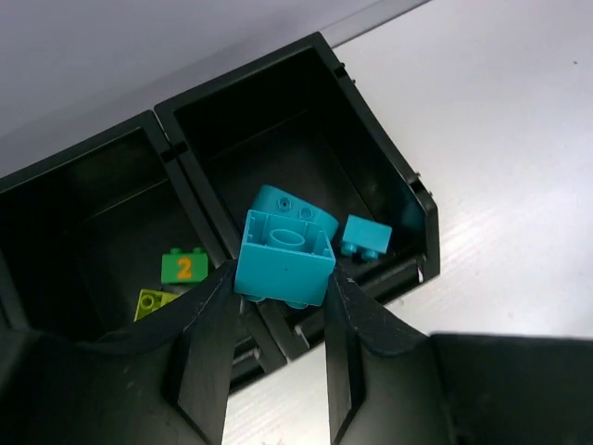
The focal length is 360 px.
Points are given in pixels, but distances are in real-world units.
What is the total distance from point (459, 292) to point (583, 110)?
0.199 meters

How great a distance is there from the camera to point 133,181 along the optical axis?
0.266 meters

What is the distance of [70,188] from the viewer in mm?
235

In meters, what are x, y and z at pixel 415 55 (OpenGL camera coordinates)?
(0.110, 0.155, -0.321)

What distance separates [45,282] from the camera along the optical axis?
0.727 ft

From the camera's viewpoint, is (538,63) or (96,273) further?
(538,63)

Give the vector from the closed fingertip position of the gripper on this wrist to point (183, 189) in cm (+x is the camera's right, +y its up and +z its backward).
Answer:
(-5.7, 3.9, -5.9)

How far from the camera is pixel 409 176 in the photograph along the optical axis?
8.35 inches

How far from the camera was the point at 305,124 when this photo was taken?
0.298 meters

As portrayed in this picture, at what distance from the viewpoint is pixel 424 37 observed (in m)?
0.325

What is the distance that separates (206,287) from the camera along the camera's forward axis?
0.366 feet

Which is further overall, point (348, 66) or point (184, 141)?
point (348, 66)

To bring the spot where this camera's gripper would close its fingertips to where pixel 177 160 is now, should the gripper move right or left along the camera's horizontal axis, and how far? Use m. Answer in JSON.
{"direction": "left", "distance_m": 0.062}

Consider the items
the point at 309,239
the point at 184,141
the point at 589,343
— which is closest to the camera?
the point at 589,343

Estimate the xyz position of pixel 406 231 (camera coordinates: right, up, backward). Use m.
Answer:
(0.076, -0.002, -0.241)

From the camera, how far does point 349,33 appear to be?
0.327m

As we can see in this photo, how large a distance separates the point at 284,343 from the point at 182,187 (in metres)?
0.110

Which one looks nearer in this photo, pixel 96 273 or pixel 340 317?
pixel 340 317

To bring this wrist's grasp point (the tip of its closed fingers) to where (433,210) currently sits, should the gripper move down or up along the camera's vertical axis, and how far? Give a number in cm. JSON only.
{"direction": "up", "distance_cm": 2.7}

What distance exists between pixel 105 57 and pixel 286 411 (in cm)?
27.2

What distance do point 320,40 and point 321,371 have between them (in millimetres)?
226

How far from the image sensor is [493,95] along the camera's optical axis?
31.3 cm

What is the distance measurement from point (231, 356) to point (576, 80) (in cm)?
37.8

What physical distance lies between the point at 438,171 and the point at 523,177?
2.81 inches

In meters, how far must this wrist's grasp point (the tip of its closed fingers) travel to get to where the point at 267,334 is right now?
0.073

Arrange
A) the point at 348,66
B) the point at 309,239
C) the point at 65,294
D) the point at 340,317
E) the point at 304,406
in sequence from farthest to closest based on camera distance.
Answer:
the point at 348,66, the point at 304,406, the point at 65,294, the point at 309,239, the point at 340,317

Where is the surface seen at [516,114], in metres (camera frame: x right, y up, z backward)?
(0.194, 0.098, -0.309)
